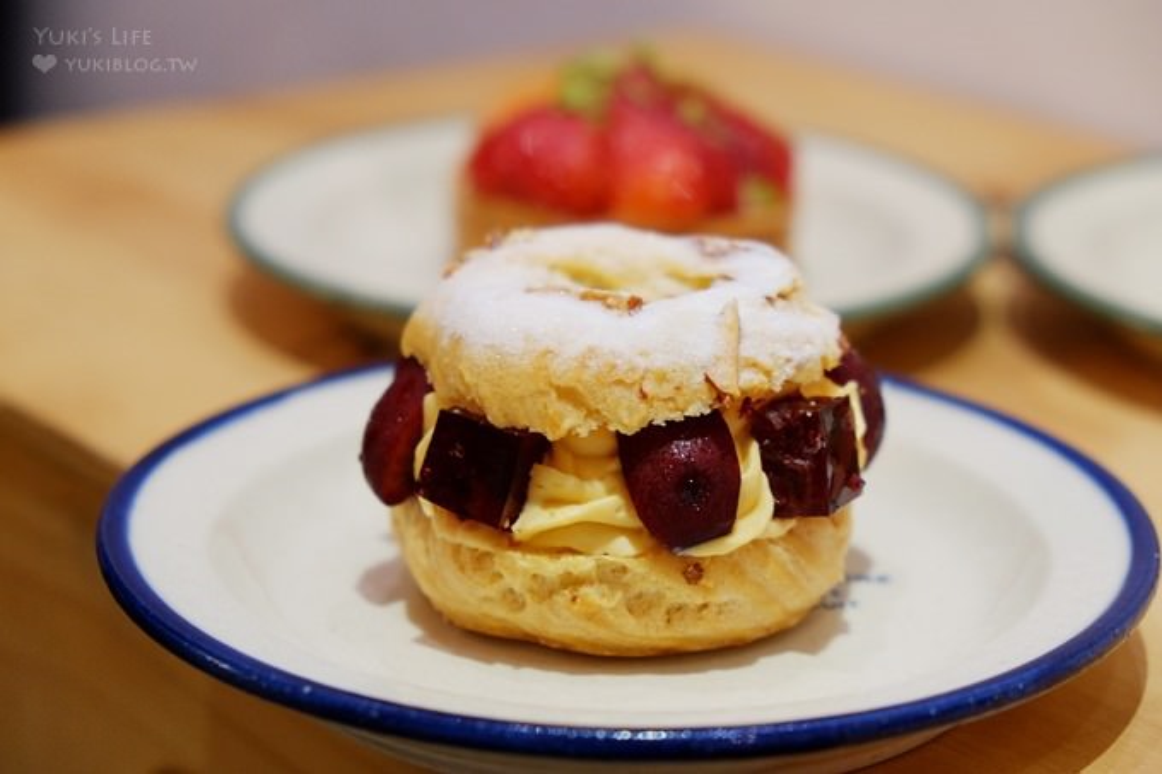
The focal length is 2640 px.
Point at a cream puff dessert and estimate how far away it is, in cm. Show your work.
Position in the image: (622, 439)
Edge pixels: (366, 439), (874, 445)
Apparent size = √((874 − 366)² + (445 − 439)²) = 508 px
Actual size ≈ 8.6 cm
Depth = focal length × actual size ÷ apparent size = 2640 × 8.6 ÷ 508 = 44.7 cm
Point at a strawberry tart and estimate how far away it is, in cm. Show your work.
Position in the image: (627, 158)
Edge pixels: (470, 154), (788, 161)
Apparent size = √((788 − 470)² + (161 − 154)²) = 318 px
Actual size ≈ 7.6 cm
Depth = focal length × actual size ÷ apparent size = 2640 × 7.6 ÷ 318 = 63.1 cm
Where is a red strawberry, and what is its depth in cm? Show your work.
Position in the image: (545, 161)
Edge pixels: (475, 151), (605, 170)
Apparent size = √((605 − 475)² + (170 − 151)²) = 131 px
Actual size ≈ 3.1 cm
Depth = focal length × actual size ÷ apparent size = 2640 × 3.1 ÷ 131 = 62.5 cm
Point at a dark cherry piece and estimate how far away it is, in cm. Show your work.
Position in the image: (395, 433)
Edge pixels: (383, 501), (410, 357)
Apparent size = √((410 − 383)² + (501 − 357)²) = 147 px
Actual size ≈ 2.6 cm
Depth = focal length × actual size ÷ apparent size = 2640 × 2.6 ÷ 147 = 46.7 cm
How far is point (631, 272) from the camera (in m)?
0.48
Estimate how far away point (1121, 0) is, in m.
0.85
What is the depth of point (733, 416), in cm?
45.1
